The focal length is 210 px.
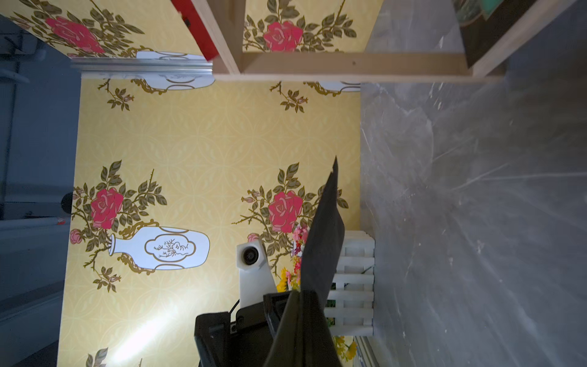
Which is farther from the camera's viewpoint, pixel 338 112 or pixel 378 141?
pixel 338 112

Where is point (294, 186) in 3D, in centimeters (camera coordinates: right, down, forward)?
(-1.6, 0.6, 66.7)

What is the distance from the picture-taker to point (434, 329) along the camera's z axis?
240 mm

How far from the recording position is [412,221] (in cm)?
29.5

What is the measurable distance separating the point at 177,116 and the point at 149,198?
0.27 meters

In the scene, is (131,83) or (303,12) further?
(131,83)

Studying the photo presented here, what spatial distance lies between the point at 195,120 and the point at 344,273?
633mm

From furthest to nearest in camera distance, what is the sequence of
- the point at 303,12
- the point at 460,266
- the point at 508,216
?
1. the point at 303,12
2. the point at 460,266
3. the point at 508,216

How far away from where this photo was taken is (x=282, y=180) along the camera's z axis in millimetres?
670

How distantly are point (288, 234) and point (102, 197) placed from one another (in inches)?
24.68

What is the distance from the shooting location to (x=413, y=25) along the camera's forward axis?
307mm

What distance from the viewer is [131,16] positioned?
1.699 feet

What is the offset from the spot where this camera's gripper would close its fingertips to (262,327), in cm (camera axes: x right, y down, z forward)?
(-4.0, 9.0, 12.3)

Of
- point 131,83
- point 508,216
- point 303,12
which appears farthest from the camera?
point 131,83

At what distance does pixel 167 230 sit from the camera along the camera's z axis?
670mm

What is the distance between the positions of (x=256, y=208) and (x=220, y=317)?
0.49 metres

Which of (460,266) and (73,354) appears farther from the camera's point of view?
(73,354)

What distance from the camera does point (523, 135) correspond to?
0.15m

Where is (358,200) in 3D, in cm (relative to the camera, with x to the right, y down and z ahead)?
(18.6, 4.6, 65.4)

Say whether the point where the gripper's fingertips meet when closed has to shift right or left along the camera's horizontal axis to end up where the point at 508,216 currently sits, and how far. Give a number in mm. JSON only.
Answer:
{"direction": "right", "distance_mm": 157}

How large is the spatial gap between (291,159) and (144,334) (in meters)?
0.70

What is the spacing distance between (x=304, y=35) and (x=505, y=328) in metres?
0.65

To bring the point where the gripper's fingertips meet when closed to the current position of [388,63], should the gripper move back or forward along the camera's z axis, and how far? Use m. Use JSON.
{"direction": "forward", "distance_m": 0.068}

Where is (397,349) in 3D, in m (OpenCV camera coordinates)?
(0.158, 0.250, 0.334)

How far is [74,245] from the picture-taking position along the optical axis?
0.67 m

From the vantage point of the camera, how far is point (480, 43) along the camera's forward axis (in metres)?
0.15

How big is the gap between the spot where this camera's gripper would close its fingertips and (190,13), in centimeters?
16.8
